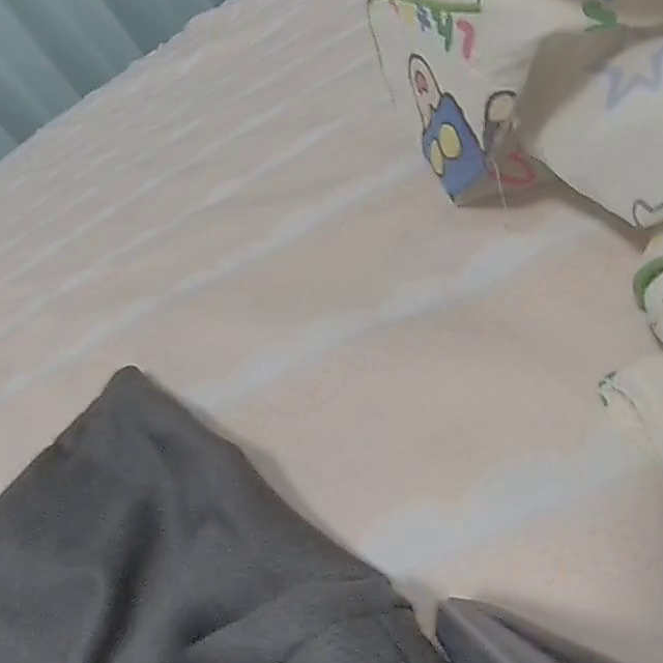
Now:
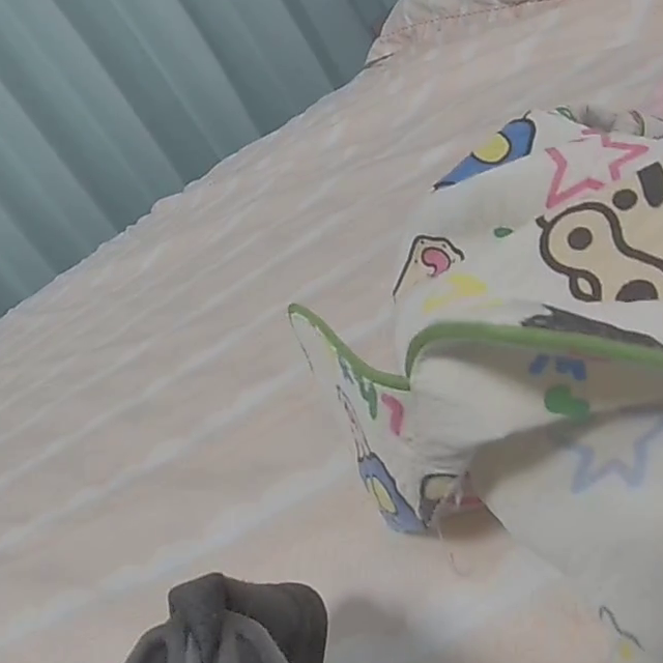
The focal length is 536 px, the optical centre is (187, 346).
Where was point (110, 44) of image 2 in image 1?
out of view
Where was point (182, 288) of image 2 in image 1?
[229, 79]
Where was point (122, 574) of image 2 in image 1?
[192, 278]
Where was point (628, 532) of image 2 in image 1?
[651, 120]
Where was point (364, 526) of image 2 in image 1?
[423, 204]
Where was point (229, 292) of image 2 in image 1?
[278, 74]
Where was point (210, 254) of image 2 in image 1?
[255, 50]
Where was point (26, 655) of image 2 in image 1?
[99, 357]
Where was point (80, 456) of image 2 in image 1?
[137, 211]
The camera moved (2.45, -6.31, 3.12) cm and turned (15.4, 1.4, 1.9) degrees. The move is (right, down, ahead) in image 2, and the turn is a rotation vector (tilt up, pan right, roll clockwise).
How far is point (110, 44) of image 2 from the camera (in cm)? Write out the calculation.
In image 1: out of view, so can't triangulate
Depth ~ 110.3 cm
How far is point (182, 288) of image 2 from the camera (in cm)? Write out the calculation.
In image 1: (229, 79)
Lens distortion: too large to triangulate
Depth ~ 48.3 cm
